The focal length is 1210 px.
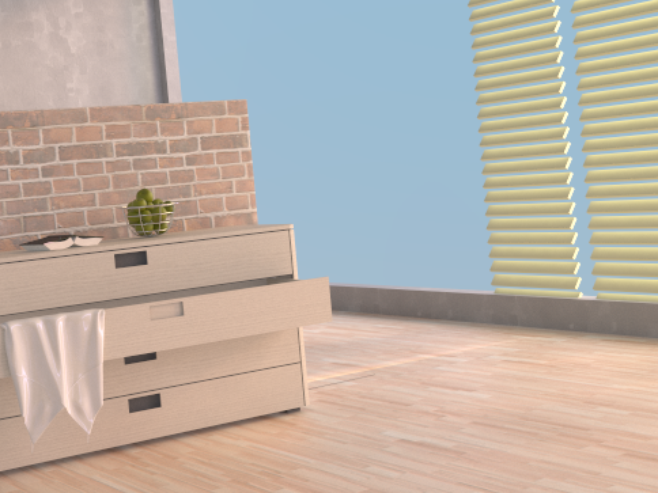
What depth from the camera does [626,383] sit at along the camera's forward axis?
155 inches

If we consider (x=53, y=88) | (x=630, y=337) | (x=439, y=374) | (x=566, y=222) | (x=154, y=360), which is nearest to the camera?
(x=154, y=360)

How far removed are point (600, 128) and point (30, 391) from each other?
8.99 feet

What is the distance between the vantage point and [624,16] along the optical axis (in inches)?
188

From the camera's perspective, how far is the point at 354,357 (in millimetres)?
4958

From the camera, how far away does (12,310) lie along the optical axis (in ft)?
11.1

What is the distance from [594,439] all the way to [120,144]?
1845 mm

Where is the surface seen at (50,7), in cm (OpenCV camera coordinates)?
(-179, -154, 772)

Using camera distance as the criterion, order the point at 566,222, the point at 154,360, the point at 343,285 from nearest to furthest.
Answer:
1. the point at 154,360
2. the point at 566,222
3. the point at 343,285

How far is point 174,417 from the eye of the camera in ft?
12.0

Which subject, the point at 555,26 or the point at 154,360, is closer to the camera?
the point at 154,360

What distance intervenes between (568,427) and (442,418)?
413 millimetres

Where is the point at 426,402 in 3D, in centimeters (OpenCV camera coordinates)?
(31, 50, 391)

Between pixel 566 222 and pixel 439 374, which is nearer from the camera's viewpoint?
pixel 439 374

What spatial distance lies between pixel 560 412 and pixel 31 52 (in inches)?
201

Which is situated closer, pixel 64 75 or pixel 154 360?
pixel 154 360

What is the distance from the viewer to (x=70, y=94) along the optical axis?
7.79 meters

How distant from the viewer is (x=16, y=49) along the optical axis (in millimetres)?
7592

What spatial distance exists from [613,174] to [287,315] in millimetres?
1886

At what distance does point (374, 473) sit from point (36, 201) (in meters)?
1.52

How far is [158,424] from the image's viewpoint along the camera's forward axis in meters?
3.64

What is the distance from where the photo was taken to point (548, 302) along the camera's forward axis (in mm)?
5272

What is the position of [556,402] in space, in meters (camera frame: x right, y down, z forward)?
(0.70, 0.48, 3.74)
